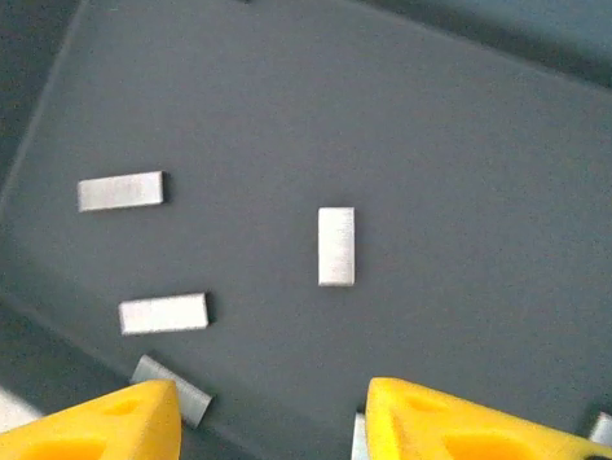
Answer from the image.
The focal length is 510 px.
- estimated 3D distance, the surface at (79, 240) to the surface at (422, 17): 15.9 cm
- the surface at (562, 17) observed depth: 15.4 cm
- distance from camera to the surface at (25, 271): 21.1 cm
